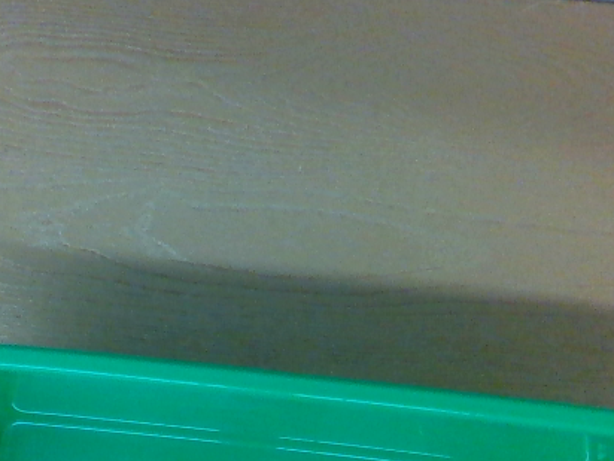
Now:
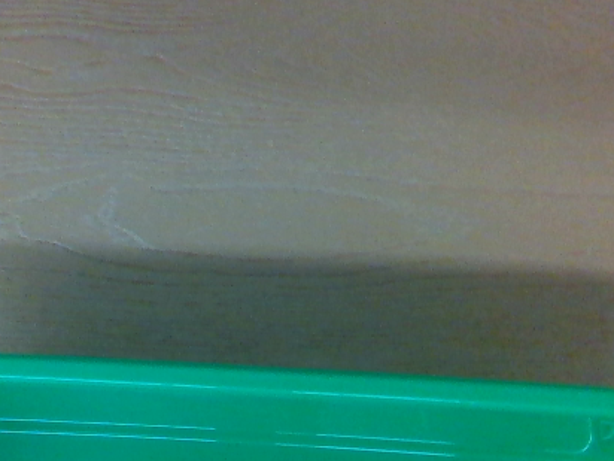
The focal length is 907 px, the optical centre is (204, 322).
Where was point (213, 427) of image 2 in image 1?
[234, 430]
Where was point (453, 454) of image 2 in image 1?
out of view
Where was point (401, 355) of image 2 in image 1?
[413, 373]
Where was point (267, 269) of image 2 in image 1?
[291, 285]
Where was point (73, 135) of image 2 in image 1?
[116, 151]
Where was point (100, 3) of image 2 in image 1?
[147, 31]
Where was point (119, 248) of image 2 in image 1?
[154, 259]
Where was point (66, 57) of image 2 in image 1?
[113, 79]
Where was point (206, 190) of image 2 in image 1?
[237, 209]
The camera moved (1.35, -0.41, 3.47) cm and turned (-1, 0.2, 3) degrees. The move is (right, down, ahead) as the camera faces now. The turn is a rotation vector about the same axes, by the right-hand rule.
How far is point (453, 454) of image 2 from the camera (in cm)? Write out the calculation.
In image 1: out of view, so can't triangulate
Depth ≈ 49.4 cm
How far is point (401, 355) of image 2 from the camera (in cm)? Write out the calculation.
In image 1: (413, 373)
Lens distortion: small
With the camera's turn undone = (413, 373) rotated by (1, -0.2, -3) degrees = (411, 346)
Disparity in x = 411 - 401 = 10 px
Pixels from centre = 411 - 204 = 207 px
Depth = (focal length · move right - pixels from centre · move ahead) / disparity = (907 · 1.35 - 207 · 3.47) / 10 = (1224.45 - 718.29) / 10 = 506.16 / 10 = 50.6 cm
